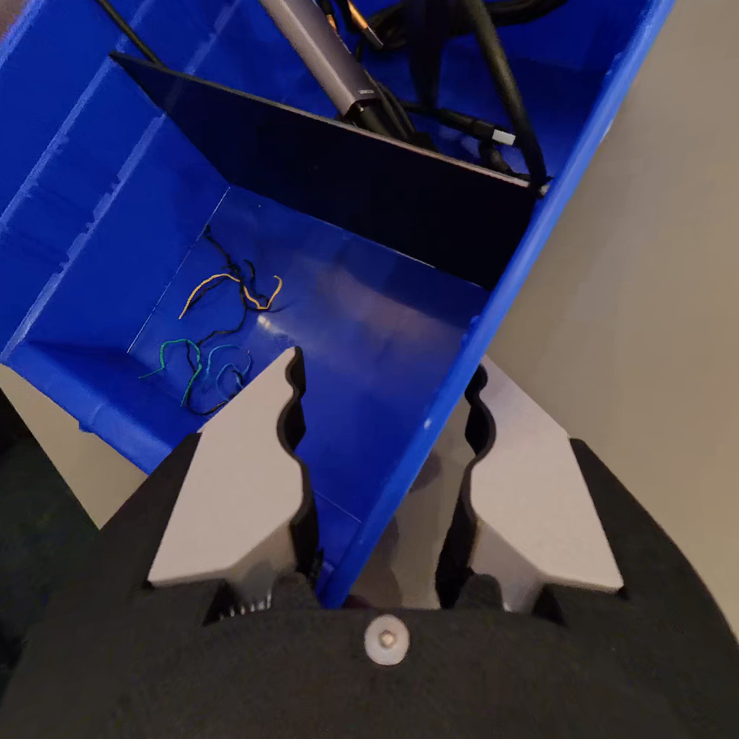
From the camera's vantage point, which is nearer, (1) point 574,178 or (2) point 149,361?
(1) point 574,178

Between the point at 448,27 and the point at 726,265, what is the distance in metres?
0.153

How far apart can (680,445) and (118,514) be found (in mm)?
194

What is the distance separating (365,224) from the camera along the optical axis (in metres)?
0.188

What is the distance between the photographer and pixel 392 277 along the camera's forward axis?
0.195m

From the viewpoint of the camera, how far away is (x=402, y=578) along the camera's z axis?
16.2 cm

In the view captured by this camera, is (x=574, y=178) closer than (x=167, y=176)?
Yes

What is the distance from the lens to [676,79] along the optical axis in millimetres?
186

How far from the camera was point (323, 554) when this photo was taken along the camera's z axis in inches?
5.53

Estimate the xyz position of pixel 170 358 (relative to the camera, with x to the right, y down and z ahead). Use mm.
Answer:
(-115, -5, 219)

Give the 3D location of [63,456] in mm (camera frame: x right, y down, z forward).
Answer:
(-186, 54, 230)

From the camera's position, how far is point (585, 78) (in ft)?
0.634

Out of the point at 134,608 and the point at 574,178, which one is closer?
the point at 134,608

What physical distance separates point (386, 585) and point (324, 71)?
0.213 metres

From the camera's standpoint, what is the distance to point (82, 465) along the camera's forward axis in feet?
0.737

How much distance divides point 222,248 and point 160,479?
7.17 inches

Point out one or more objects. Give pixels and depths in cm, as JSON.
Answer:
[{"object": "dark divider", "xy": [351, 173], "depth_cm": 15.5}, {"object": "blue bin", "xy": [90, 188], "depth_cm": 18.7}, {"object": "grey hub", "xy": [308, 31], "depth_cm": 14.1}]

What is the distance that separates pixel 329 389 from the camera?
191 millimetres
